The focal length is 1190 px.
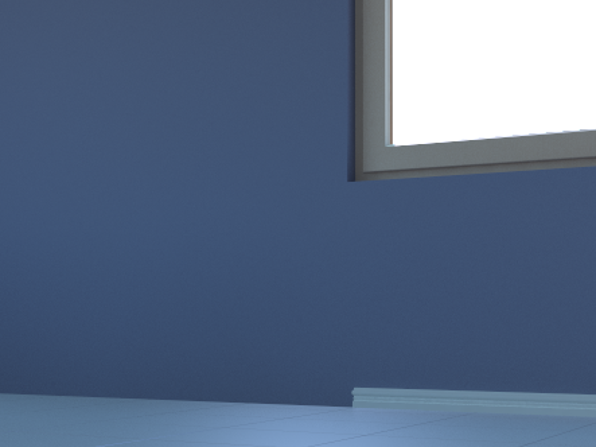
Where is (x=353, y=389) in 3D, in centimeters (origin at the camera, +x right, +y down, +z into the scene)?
(17, 53, 376)

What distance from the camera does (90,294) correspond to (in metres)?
4.23

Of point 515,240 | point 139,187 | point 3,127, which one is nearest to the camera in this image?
point 515,240

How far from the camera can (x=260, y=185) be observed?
13.0 feet

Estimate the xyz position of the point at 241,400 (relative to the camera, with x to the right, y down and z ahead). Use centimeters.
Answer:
(-19, 59, 393)

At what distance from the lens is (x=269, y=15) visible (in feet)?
13.1

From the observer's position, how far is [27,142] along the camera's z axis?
14.5ft

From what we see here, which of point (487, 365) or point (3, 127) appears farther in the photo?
point (3, 127)

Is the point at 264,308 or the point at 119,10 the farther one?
the point at 119,10

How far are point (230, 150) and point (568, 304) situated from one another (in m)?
1.23

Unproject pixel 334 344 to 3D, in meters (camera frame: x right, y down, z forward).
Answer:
(0.11, 0.38, 3.80)

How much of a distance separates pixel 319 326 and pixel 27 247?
1.23 metres

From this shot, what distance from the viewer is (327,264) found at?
3.83 meters

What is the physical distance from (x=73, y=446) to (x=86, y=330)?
1754mm

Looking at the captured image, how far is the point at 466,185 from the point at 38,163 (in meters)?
1.64

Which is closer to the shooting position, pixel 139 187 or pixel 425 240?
pixel 425 240

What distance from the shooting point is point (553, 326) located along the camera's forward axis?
350 cm

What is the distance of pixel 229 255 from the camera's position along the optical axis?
13.1 ft

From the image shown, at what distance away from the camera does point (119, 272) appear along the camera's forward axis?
4.19 meters

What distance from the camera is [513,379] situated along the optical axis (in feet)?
11.6

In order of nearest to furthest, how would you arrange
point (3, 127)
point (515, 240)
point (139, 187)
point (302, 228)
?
point (515, 240)
point (302, 228)
point (139, 187)
point (3, 127)

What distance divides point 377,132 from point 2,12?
5.27ft

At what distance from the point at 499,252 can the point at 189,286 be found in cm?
108
